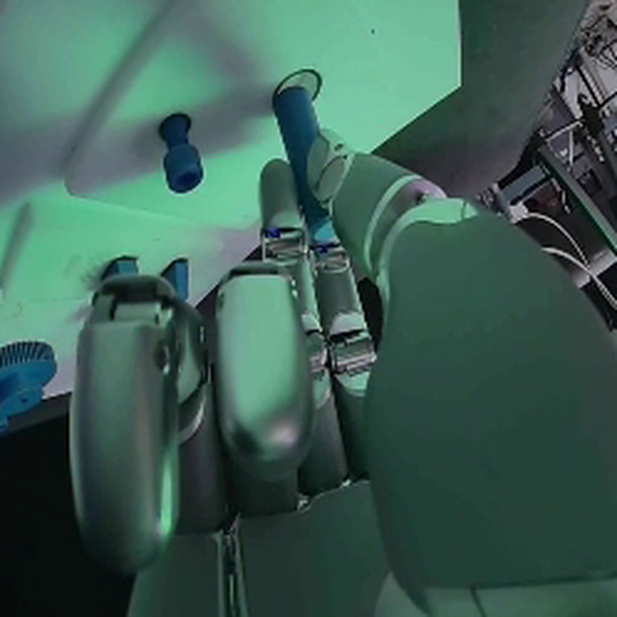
What's the distance to point (486, 35) from the camera position? Roughly is fine. Say it as you would aloud.
Answer:
Sixteen centimetres
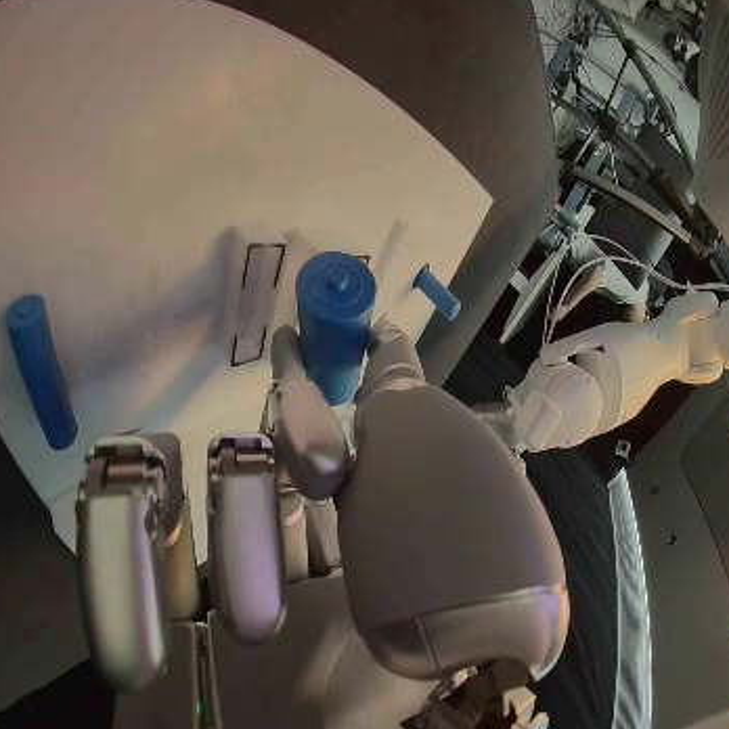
What's the distance to point (382, 185) from the camera position? Roughly is fine. Say it as you would aloud.
Answer:
Sixteen centimetres
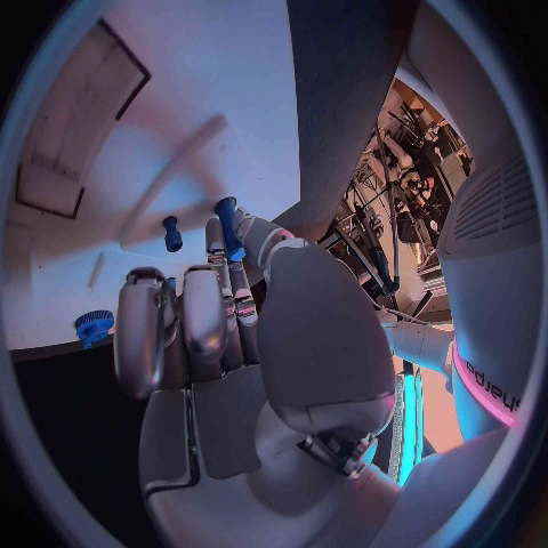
What's the distance to point (196, 207) from the camera position? Roughly is fine. Say it as you would aloud.
Answer:
Twelve centimetres
